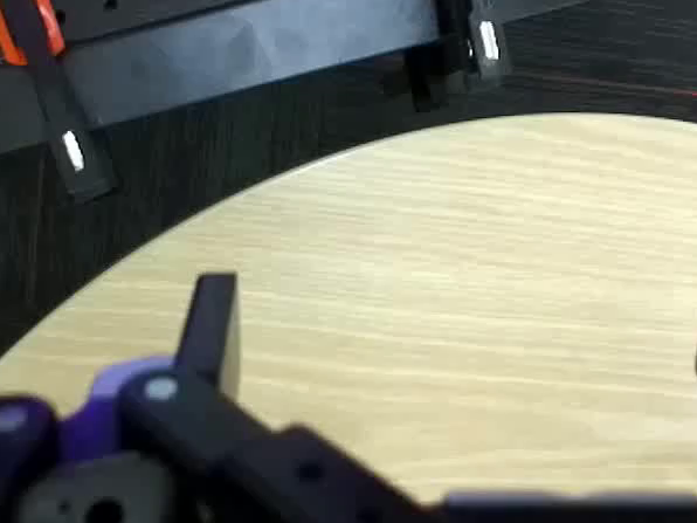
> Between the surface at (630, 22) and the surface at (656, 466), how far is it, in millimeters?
~894 millimeters
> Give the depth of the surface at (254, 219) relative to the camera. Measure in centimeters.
~45 centimeters
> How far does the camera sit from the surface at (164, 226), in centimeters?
~120 centimeters
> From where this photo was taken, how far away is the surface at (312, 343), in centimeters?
~47 centimeters
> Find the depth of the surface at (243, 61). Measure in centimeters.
~44 centimeters
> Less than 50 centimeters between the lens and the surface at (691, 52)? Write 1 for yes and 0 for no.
0
